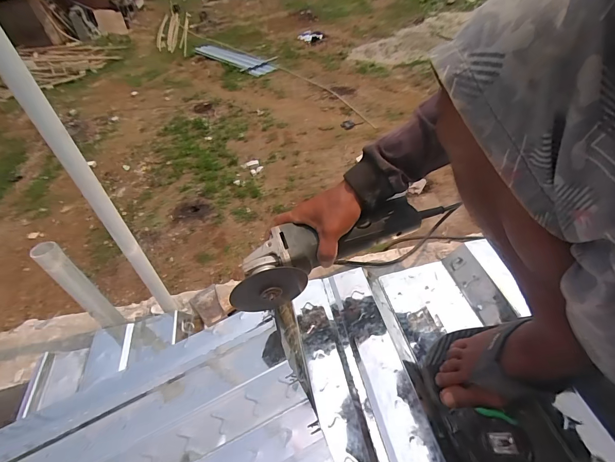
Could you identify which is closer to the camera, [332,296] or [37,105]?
[37,105]

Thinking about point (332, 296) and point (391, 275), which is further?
point (391, 275)

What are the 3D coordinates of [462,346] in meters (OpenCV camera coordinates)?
(0.235, 0.175, 0.472)

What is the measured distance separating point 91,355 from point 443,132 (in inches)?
23.86

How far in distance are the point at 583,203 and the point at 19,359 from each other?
0.79m

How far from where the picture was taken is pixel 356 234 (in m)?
0.43

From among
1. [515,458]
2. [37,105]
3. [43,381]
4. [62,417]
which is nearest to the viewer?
[37,105]

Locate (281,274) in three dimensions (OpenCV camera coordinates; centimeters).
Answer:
(-3.2, 5.4, 38.4)

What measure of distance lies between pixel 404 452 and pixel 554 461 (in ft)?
0.64

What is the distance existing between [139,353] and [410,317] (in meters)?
0.44

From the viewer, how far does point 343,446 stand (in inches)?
15.26

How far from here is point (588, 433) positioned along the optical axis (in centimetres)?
39.5

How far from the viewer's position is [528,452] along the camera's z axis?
375mm

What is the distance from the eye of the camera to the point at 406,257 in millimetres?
628

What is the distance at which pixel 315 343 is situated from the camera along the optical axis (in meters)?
0.48

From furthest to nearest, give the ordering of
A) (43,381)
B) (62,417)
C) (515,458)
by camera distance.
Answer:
(43,381), (62,417), (515,458)

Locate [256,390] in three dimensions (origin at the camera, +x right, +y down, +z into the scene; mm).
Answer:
(-64, 200, 391)

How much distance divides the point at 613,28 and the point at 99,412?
599mm

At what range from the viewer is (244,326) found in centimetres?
46.0

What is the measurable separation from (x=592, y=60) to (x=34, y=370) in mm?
784

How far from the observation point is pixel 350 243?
430mm

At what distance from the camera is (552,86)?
17.0 centimetres

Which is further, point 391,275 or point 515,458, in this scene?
point 391,275
